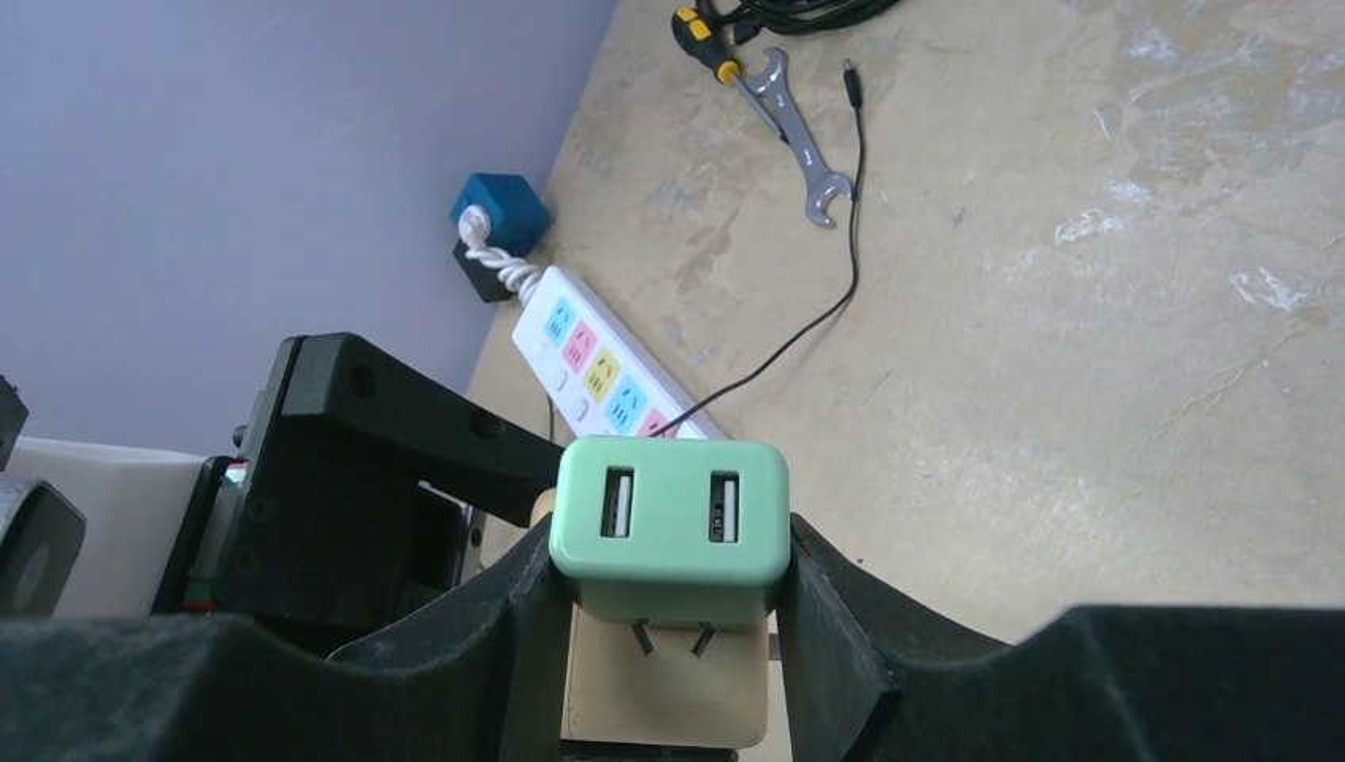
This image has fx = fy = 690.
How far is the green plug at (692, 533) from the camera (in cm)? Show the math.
Actual span ≈ 3.9 cm
Opposite edges: (551, 529), (789, 536)
Span in the image = √((789 - 551)² + (536 - 529)²) = 238 px
Depth = focal length × actual span / span in the image = 690 × 3.9 / 238 = 11.3 cm
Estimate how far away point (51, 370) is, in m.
0.552
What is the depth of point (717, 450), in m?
0.121
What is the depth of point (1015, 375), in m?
0.321
